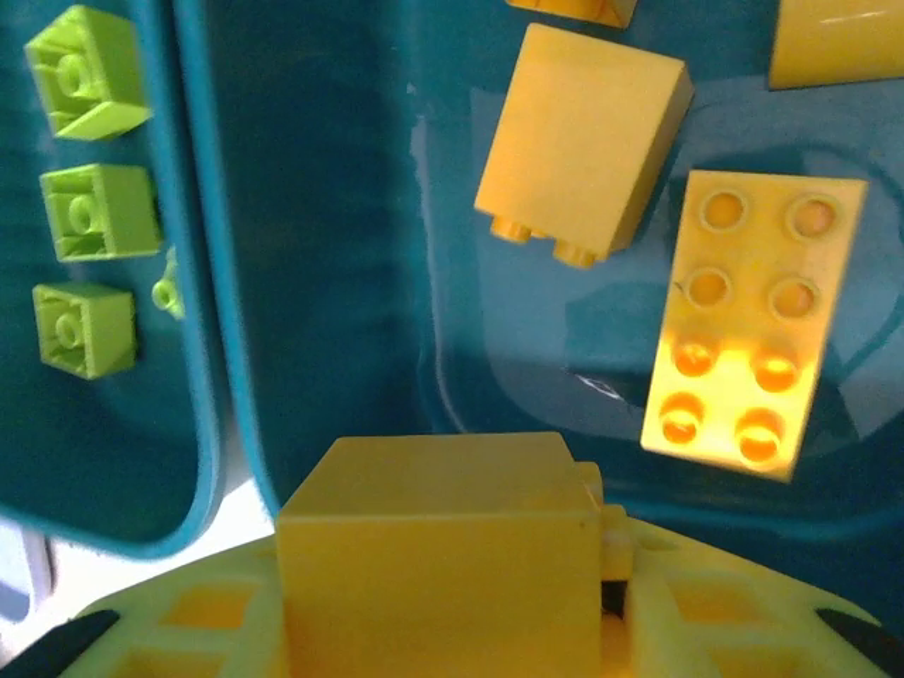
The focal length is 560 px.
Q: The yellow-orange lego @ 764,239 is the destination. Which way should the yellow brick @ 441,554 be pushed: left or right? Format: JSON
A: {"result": "right"}
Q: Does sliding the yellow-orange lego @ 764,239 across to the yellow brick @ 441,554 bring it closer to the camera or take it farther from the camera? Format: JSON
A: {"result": "closer"}
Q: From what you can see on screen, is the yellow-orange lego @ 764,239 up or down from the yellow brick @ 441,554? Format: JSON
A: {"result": "up"}
